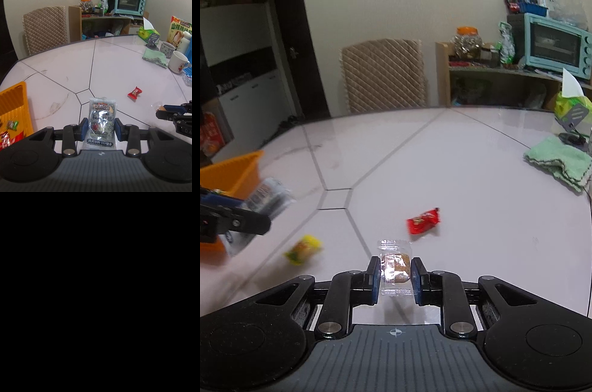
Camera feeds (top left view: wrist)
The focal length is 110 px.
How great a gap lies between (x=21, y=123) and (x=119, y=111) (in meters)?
0.28

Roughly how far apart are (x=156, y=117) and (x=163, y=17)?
1.25 metres

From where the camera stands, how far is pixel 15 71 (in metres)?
0.40

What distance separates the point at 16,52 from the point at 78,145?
1408 millimetres

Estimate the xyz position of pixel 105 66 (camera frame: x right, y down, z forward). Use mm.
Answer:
(38, -113, 412)

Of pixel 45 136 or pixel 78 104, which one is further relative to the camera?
pixel 78 104

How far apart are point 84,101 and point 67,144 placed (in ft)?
0.79

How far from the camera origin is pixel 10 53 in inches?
78.41

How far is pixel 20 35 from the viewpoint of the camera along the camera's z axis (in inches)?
35.99

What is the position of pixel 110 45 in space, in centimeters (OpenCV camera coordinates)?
(7.5, -26.5, 53.4)

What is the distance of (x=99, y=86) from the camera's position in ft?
1.13

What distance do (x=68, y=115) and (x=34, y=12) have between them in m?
1.04

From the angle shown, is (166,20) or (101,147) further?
(166,20)

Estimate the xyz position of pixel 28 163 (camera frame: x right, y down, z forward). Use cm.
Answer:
(-3.8, 3.8, 4.4)

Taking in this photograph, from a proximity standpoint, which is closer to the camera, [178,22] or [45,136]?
[45,136]

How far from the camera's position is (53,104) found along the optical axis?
0.30 meters

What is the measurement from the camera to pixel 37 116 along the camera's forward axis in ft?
0.89

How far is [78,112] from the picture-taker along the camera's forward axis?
287 millimetres

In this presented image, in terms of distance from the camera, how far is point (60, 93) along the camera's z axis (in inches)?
12.79

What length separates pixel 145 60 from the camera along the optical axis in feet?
1.52

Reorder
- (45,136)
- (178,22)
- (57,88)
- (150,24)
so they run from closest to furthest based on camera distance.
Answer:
(45,136), (57,88), (178,22), (150,24)

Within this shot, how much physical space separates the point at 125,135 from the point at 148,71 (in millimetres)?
385

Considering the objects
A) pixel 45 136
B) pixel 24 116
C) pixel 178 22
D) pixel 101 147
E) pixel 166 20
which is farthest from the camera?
pixel 166 20
